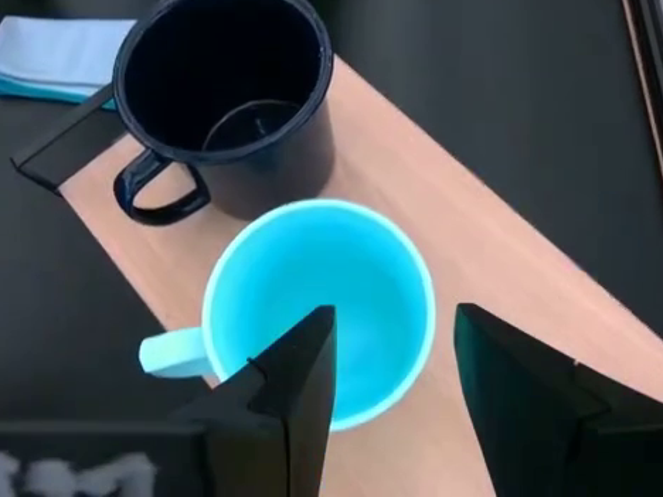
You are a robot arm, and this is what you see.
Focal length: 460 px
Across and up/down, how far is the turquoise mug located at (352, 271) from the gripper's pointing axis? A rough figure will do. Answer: 10 millimetres to the left, 34 millimetres down
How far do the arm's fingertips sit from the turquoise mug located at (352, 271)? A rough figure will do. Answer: 113 millimetres
